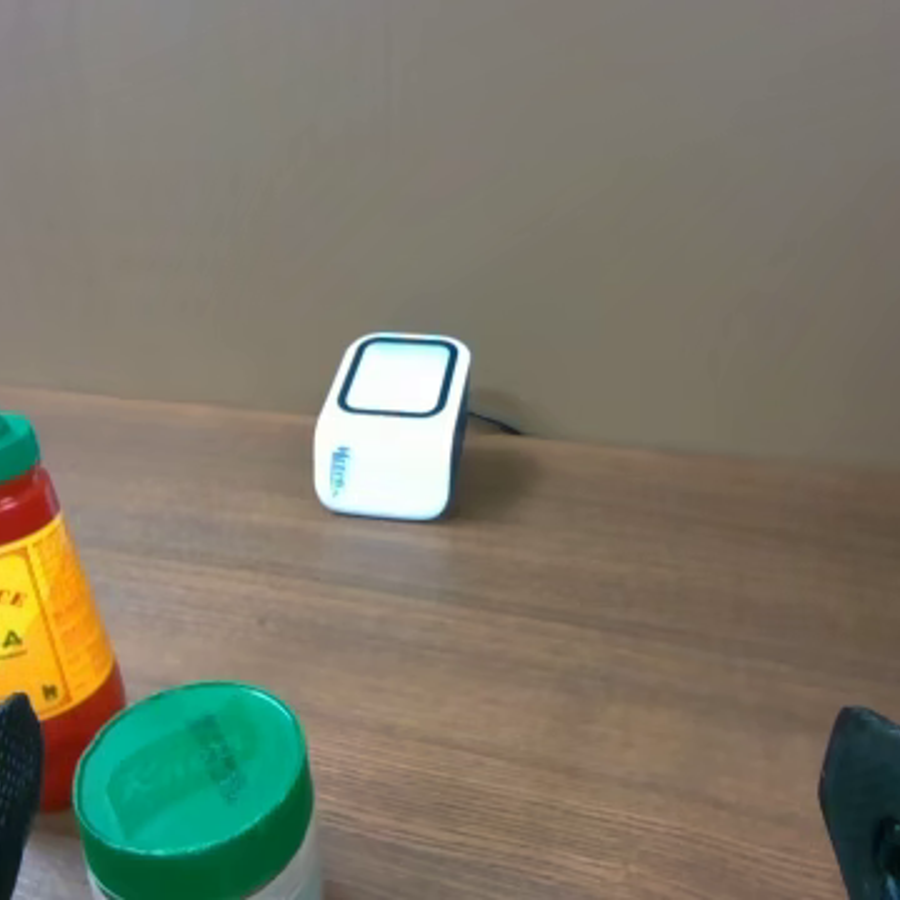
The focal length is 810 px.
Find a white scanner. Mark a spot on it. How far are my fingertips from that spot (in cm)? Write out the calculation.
Where the fingertips would meet: pixel (430, 745), depth ≈ 9.5 cm
White scanner: pixel (386, 441), depth ≈ 51.0 cm
Forward = object depth - fingertip depth = 51.0 - 9.5 = 41.5 cm
Right of the fingertips ≈ -2.9 cm
Down from the fingertips ≈ -3.8 cm
Straight-line distance = √(forward² + right² + down²) = √(41.5² + (-2.9)² + (-3.8)²) = 41.8 cm
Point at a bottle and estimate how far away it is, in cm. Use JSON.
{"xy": [26, 641], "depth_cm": 28.4}
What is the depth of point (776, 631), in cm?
42.0
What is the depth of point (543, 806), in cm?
31.9
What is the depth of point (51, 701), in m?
0.294
